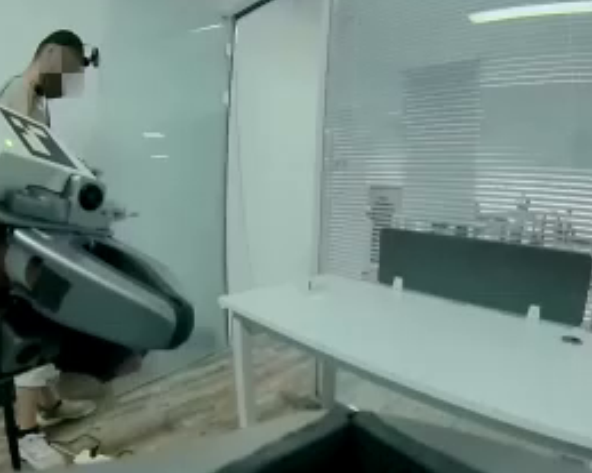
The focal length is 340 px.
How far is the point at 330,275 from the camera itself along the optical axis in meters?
1.56

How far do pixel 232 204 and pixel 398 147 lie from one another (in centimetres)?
131.3

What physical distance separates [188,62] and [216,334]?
6.176 feet

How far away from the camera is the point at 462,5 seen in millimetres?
1056

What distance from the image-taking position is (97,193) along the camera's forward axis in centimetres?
21.6

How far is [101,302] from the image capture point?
0.16 m

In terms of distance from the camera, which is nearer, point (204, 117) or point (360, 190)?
point (360, 190)

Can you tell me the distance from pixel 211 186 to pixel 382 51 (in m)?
1.43

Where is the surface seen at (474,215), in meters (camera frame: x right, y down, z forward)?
(0.617, -0.074, 1.090)

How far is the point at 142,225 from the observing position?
2.12 metres

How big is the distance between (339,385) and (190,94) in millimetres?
2018

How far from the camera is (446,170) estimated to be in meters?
1.16

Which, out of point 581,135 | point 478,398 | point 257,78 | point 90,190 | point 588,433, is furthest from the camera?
point 257,78

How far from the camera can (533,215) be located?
93.7 cm

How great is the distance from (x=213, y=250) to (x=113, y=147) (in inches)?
36.02

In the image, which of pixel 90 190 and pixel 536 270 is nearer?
pixel 90 190

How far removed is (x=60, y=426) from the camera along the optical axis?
1475mm

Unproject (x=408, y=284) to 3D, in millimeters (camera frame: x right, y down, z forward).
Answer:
(433, 189, 1280)

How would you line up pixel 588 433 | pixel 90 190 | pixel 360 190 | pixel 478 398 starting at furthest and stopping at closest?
pixel 360 190 > pixel 478 398 > pixel 588 433 > pixel 90 190

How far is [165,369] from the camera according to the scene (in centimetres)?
212.2

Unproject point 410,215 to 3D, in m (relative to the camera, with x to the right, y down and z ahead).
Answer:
(0.442, -0.082, 1.283)

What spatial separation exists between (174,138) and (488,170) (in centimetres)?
187.4

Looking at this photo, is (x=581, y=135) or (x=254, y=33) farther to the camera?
(x=254, y=33)
